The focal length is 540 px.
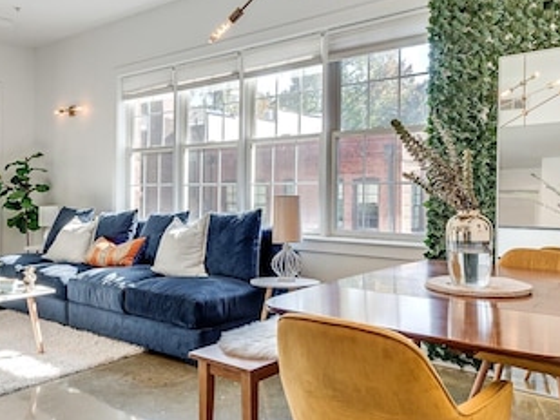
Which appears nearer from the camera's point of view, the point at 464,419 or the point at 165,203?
the point at 464,419

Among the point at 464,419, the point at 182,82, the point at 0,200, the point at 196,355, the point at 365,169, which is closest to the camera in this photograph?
the point at 464,419

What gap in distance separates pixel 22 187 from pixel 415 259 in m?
4.63

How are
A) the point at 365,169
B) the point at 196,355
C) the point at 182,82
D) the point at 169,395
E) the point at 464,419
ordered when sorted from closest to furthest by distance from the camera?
the point at 464,419
the point at 196,355
the point at 169,395
the point at 365,169
the point at 182,82

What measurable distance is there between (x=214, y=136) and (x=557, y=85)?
2.92 m

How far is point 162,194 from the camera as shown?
216 inches

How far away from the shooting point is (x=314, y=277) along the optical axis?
13.6 ft

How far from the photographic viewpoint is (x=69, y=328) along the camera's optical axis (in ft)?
14.1

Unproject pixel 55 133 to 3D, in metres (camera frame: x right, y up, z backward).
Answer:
(-2.72, 0.94, -6.40)

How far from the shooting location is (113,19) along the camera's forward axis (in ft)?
18.4

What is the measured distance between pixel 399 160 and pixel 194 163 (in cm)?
216

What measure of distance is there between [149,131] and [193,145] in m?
0.74

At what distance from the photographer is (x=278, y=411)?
9.19ft

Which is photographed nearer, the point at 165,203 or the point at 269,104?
the point at 269,104

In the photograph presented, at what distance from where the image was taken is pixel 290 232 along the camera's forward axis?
3.71 meters

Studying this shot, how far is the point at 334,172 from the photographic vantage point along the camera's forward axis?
4.11 m

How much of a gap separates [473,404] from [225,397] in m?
1.93

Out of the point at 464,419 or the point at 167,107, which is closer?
the point at 464,419

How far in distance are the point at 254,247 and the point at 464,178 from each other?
2.28 m

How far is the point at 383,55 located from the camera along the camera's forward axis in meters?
3.86

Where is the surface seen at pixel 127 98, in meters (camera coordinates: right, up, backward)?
(-1.62, 1.19, -5.63)

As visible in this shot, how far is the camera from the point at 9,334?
162 inches

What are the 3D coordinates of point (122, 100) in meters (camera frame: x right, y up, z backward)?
(-1.68, 1.17, -5.65)
